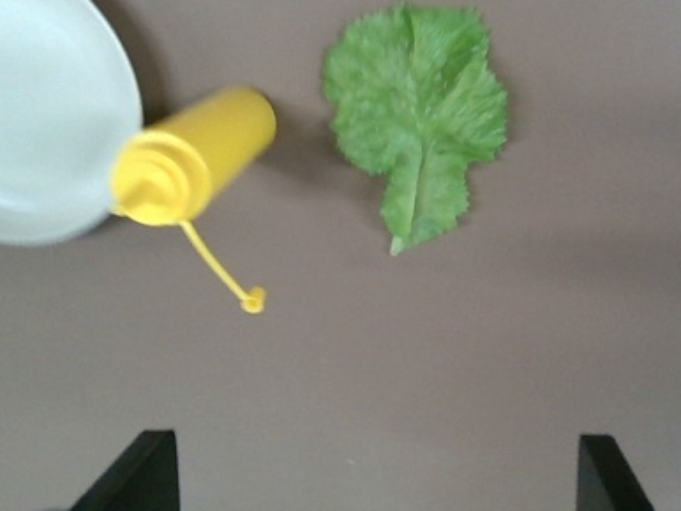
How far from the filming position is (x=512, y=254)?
0.47 meters

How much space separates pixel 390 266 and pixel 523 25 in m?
0.19

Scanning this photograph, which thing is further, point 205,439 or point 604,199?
point 205,439

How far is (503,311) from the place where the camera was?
0.49 m

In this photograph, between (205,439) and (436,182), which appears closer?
(436,182)

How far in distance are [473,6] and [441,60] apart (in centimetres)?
4.0

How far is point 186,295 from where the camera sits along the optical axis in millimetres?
533

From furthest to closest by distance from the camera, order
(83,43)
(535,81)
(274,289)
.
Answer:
(274,289) > (83,43) > (535,81)

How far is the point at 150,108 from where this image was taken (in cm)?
47.6

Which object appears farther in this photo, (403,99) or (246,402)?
(246,402)

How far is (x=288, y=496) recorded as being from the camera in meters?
0.60

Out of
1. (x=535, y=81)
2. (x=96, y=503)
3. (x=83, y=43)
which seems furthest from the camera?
(x=83, y=43)

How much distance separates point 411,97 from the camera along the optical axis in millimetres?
423

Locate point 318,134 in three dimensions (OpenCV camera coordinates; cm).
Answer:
(-1.4, -8.2, 46.3)

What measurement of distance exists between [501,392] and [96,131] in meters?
0.35

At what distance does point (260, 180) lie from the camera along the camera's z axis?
0.48m

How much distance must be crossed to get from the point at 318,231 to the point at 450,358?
14.0 centimetres

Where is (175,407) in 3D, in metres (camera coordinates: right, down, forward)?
(-0.130, 0.121, 0.580)

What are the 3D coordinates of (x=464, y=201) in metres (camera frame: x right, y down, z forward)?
(0.084, -0.036, 0.451)

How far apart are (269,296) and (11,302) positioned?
202 mm

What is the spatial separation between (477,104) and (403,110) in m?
0.05

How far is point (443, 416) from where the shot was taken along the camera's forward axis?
54.2cm

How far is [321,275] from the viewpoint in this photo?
1.666ft
